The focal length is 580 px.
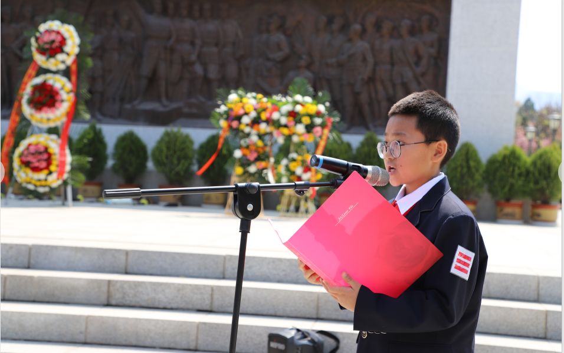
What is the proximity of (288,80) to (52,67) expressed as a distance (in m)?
4.65

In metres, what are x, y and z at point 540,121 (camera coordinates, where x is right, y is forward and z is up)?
(16.42, 37.12, 3.48)

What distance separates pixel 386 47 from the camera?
1147 centimetres

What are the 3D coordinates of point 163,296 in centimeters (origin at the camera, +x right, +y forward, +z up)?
(-91, 452, -92)

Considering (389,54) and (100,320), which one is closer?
(100,320)

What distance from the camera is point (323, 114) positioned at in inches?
334

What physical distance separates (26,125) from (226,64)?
4.15 m

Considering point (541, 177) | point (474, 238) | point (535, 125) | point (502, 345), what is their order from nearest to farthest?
1. point (474, 238)
2. point (502, 345)
3. point (541, 177)
4. point (535, 125)

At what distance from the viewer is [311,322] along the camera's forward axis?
4262 mm

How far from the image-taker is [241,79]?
1212cm

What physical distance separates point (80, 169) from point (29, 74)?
205 cm

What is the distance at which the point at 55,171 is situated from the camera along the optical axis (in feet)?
29.9

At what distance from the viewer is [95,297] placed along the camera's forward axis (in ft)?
15.0

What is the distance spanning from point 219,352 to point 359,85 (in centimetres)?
833

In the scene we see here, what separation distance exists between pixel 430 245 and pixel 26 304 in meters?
3.79

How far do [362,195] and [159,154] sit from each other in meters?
9.74

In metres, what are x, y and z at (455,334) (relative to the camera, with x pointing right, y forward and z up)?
(0.51, 1.72, -0.47)

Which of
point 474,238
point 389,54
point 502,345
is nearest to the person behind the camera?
point 474,238

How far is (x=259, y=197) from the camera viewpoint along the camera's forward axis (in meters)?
1.98

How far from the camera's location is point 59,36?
29.3 feet

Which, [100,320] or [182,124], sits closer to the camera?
[100,320]

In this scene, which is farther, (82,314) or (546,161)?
(546,161)

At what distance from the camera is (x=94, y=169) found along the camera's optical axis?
1137cm
